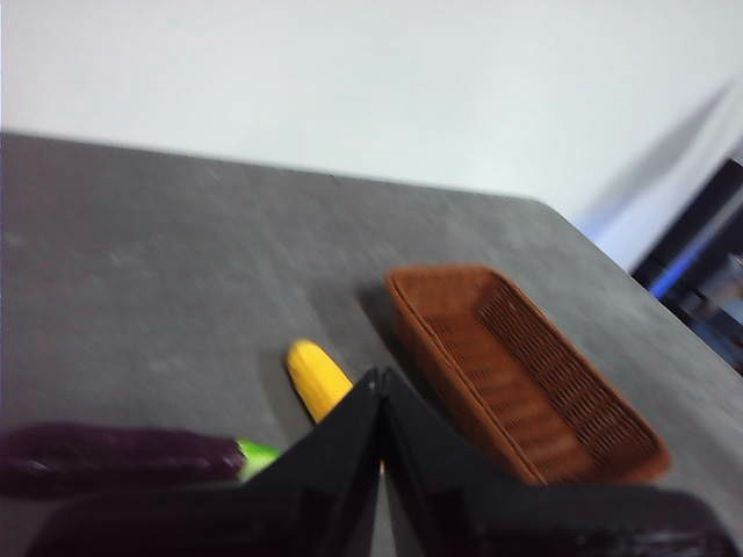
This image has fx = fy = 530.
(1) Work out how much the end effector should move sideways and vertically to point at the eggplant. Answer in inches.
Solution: The end effector points straight at the eggplant after shifting 7.6 in left and 5.4 in down.
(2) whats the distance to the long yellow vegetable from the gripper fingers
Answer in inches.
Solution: The distance from the fingertips to the long yellow vegetable is 12.6 in.
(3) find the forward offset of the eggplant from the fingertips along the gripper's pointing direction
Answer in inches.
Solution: The forward offset of the eggplant from the gripper's fingertips along the gripper's pointing direction is 5.4 in.
